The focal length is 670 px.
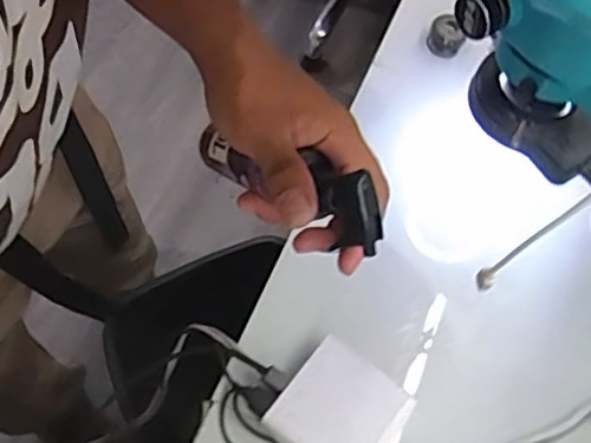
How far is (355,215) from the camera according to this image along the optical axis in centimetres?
33.8

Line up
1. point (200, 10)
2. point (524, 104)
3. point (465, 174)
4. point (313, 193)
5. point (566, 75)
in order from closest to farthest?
point (313, 193) < point (200, 10) < point (566, 75) < point (524, 104) < point (465, 174)

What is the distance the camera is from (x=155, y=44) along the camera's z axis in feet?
4.722

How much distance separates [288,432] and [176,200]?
3.260ft

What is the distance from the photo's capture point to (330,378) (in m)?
0.499

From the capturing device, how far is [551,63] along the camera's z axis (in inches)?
17.18

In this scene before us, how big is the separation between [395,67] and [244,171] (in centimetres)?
36.5

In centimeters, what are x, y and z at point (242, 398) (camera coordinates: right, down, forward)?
(-4.1, 13.9, 52.0)

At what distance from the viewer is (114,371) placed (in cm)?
79.4

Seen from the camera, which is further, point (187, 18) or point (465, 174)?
point (465, 174)

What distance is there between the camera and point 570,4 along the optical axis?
0.399 m

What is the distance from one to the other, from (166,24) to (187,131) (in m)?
1.042

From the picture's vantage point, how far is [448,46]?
2.246ft

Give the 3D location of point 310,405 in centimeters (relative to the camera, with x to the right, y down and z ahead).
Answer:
(1.1, 13.5, 48.7)

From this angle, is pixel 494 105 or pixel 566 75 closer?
pixel 566 75

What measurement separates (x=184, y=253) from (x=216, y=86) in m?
1.041

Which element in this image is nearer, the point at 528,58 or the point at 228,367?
the point at 528,58

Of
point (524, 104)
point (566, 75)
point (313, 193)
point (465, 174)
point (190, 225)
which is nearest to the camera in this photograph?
point (313, 193)

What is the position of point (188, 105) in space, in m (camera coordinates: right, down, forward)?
(-0.234, -0.253, 1.452)

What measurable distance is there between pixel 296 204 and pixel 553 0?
0.208 meters

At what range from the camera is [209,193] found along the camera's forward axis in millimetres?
1444

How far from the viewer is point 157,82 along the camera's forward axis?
143.8 cm

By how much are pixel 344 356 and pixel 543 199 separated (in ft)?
0.864
